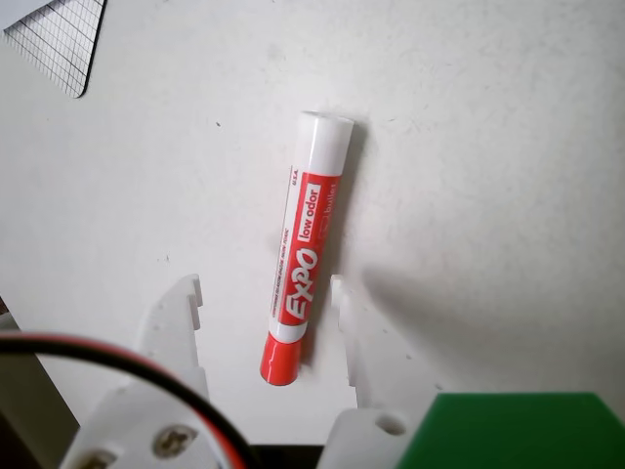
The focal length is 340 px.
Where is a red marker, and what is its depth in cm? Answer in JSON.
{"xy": [324, 136], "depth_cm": 11.2}
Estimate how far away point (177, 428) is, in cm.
6.4
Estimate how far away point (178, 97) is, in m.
0.147
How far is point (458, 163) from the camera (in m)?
0.114
